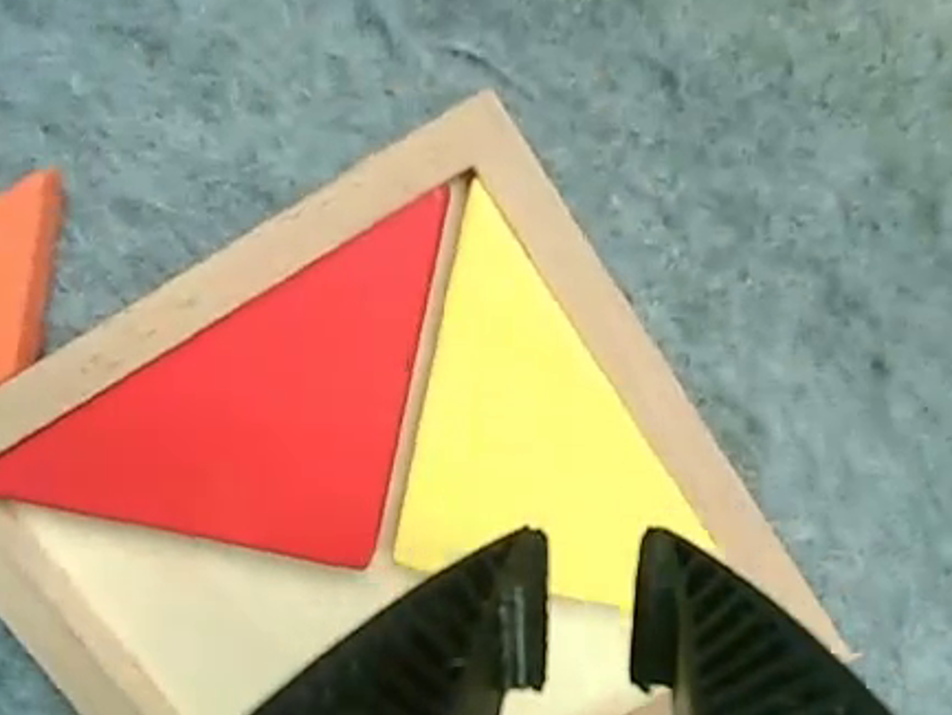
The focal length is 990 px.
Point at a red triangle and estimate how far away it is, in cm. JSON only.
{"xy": [256, 436], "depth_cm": 16.7}
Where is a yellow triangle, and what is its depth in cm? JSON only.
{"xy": [528, 438], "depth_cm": 16.8}
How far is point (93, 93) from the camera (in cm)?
16.4
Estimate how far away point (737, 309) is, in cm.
17.6
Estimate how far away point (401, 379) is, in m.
0.166
